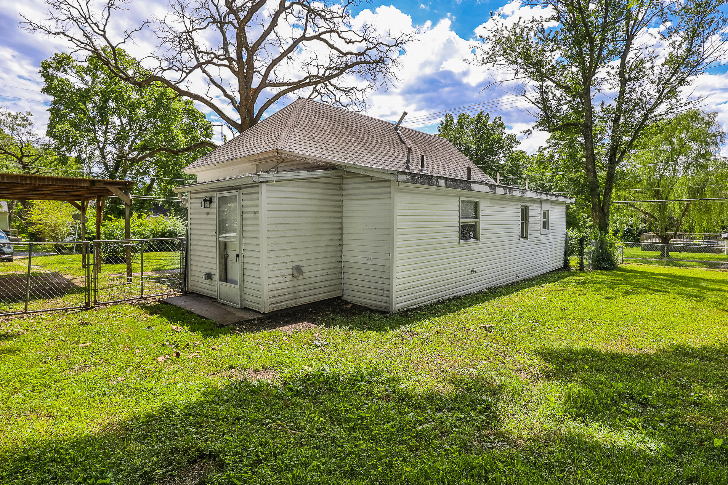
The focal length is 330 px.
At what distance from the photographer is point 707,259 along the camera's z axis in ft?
71.1

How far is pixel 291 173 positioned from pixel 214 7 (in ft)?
46.0

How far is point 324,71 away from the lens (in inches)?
670

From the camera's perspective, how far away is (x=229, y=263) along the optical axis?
7751 mm

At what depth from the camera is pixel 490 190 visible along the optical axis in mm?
9580

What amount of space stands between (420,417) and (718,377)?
13.5ft

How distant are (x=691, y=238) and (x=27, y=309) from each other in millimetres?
38601

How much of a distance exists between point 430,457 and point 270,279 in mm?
4948

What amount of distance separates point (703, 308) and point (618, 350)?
17.3 ft

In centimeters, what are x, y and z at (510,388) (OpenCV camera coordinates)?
(174, 173, 387)

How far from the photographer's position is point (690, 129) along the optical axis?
69.6 ft

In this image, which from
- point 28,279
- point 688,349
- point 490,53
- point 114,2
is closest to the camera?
point 688,349

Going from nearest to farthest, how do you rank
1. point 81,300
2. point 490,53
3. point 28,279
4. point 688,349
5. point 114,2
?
point 688,349
point 28,279
point 81,300
point 114,2
point 490,53

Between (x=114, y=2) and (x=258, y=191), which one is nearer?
(x=258, y=191)

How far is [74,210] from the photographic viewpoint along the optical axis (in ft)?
75.7

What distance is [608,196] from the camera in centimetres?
1706

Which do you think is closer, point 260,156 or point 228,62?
point 260,156

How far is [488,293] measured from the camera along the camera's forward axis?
9.47 meters

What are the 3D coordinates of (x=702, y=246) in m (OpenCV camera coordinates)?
(24.89, 0.28, 23.83)

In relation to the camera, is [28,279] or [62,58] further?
[62,58]

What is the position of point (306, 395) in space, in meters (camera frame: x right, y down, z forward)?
(-0.65, 1.74, 3.73)

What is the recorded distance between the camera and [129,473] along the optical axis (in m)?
2.49

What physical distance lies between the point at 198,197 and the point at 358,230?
4329 millimetres
